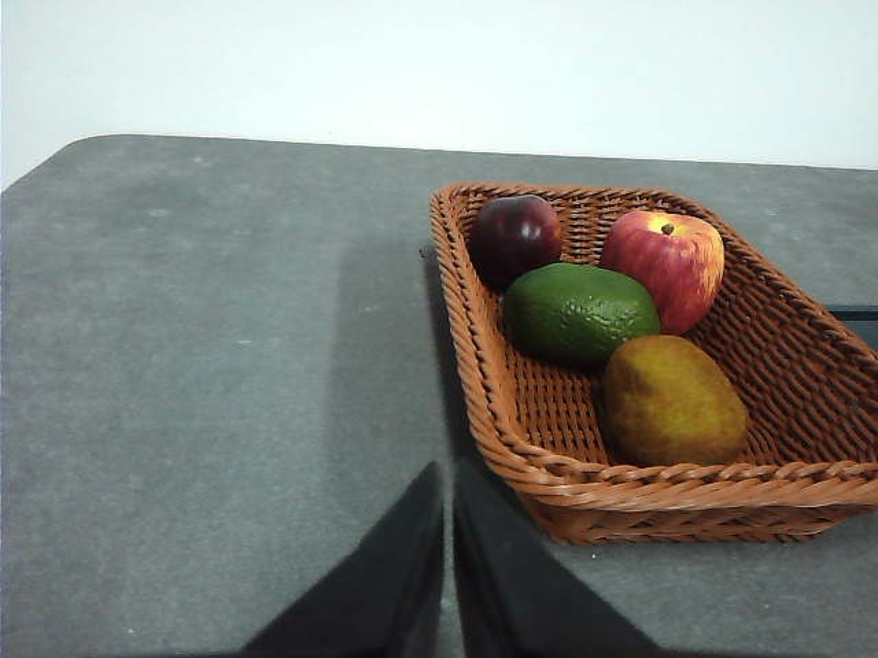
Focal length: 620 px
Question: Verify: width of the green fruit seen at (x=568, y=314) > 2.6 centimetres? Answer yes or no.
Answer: Yes

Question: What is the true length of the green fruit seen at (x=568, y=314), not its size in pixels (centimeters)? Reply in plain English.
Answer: close to 8.2 centimetres

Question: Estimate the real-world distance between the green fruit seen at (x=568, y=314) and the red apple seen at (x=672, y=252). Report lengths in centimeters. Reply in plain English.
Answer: Approximately 7.5 centimetres.

